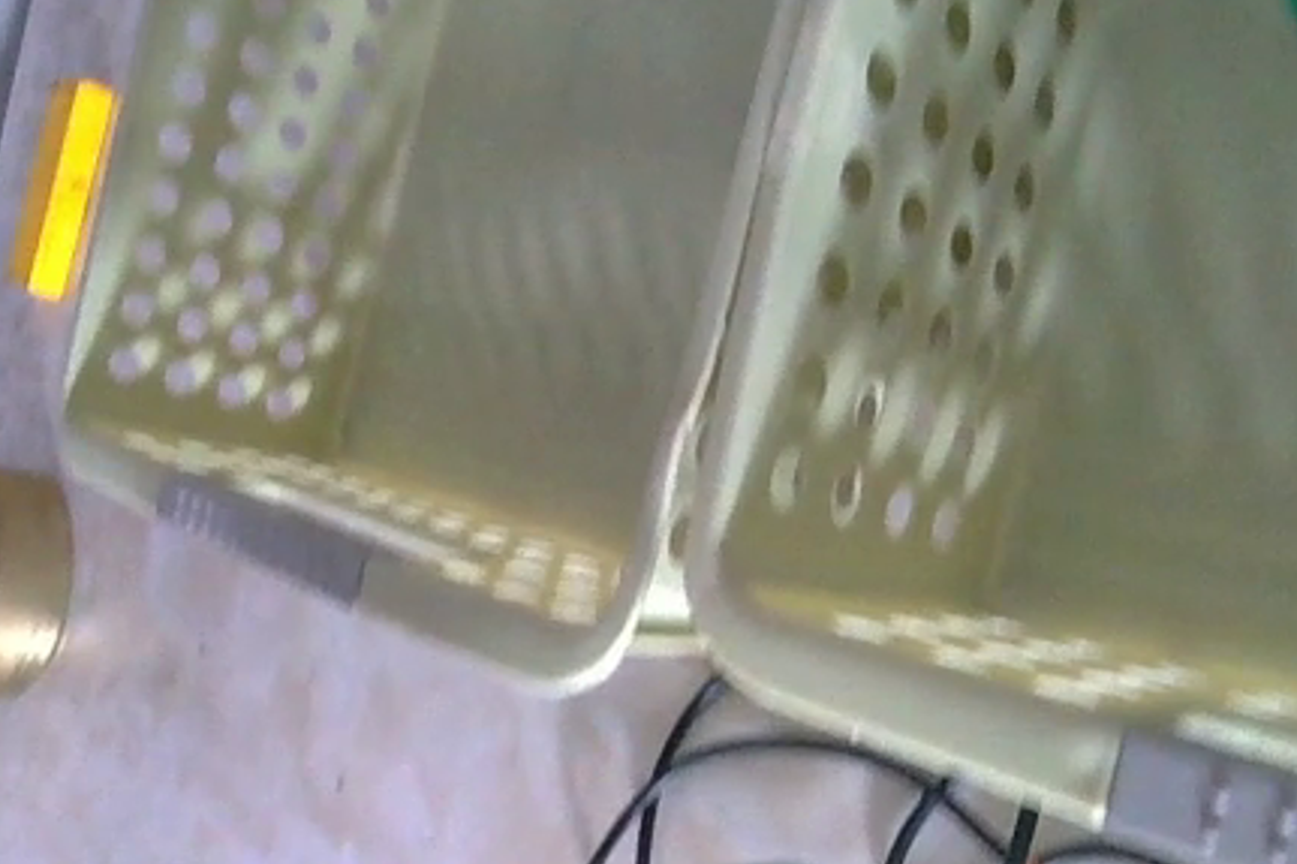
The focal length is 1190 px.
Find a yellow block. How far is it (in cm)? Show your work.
Location: (70, 155)
Opposite edges: (36, 297), (89, 78)
Apparent size = √((89 − 36)² + (297 − 78)²) = 225 px
Physical size ≈ 9.4 cm
Distance from the camera = focal length × physical size ÷ apparent size = 1190 × 9.4 ÷ 225 = 49.7 cm
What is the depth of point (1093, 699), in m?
0.142
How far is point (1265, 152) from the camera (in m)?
0.198
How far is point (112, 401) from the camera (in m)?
0.312
